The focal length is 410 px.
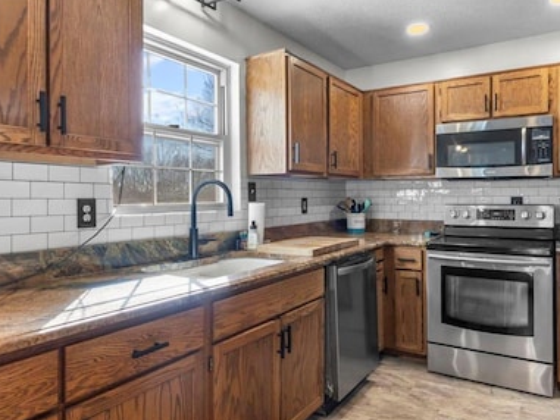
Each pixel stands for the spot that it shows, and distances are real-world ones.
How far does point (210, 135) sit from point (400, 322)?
1980 mm

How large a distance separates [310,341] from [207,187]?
45.2 inches

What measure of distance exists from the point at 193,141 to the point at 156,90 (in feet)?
1.23

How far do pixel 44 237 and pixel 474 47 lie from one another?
11.2 feet

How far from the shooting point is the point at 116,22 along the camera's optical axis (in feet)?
5.49

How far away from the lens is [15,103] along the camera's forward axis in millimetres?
1374

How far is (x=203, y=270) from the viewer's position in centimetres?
224

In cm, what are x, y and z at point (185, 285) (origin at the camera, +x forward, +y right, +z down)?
(165, -36, 30)

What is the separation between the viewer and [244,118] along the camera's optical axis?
281 cm

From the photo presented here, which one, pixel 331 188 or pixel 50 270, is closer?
pixel 50 270

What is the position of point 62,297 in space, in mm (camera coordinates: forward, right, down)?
(1447, -730, 294)

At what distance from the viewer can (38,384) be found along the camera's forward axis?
1.10 metres

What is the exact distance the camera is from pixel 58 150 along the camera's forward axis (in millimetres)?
1495

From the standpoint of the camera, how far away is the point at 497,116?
121 inches

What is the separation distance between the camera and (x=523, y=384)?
2.59 meters

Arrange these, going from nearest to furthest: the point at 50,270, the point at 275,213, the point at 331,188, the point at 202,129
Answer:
the point at 50,270, the point at 202,129, the point at 275,213, the point at 331,188

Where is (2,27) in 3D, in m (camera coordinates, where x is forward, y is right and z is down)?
(1.34, -0.87, -0.58)

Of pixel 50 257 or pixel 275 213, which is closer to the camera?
pixel 50 257

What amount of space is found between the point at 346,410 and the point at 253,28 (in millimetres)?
2577

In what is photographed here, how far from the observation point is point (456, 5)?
8.57ft

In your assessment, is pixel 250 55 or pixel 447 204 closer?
pixel 250 55

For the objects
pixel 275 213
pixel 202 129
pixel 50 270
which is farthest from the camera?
pixel 275 213

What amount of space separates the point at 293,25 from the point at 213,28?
0.73m
